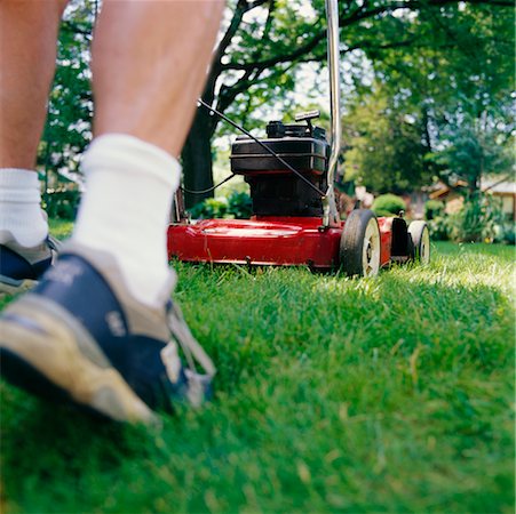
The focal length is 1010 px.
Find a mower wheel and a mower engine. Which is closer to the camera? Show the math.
Mower wheel: pixel (360, 245), depth: about 283.1 cm
Mower engine: pixel (278, 175), depth: about 327.8 cm
Comparison: 283.1 < 327.8
Answer: mower wheel
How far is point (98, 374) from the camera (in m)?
1.692
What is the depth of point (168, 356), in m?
1.797
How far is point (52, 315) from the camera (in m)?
1.674
